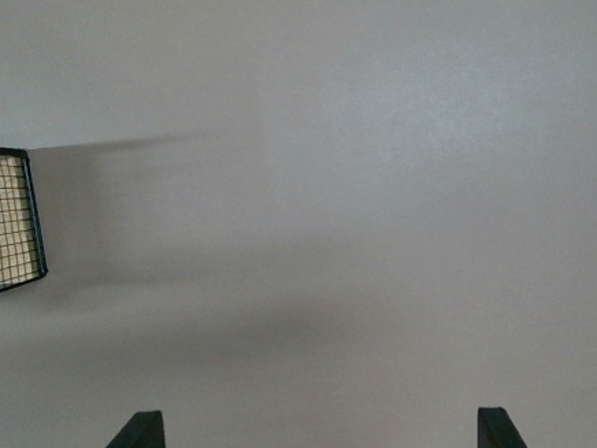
The distance from the camera to the surface at (65, 115) is 664 millimeters.
Comparing the surface at (54, 293) with the surface at (511, 4), the object at greater depth is the surface at (54, 293).
The surface at (505, 104) sits 600 millimeters from the camera.
